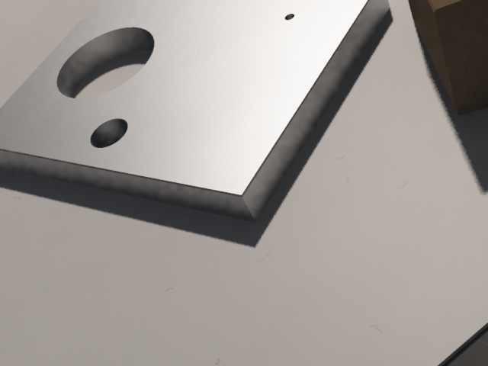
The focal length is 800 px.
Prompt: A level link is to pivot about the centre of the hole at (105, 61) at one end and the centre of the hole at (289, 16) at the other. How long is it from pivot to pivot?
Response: approx. 0.09 m

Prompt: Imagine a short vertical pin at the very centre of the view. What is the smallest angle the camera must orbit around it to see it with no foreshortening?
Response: approx. 41 degrees

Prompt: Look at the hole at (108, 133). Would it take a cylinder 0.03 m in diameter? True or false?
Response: false

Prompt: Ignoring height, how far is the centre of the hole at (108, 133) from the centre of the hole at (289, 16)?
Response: approx. 0.09 m

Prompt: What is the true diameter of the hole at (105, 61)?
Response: approx. 0.05 m

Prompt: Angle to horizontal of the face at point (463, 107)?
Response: approx. 90 degrees

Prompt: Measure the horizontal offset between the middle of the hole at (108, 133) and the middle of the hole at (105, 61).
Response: approx. 0.06 m

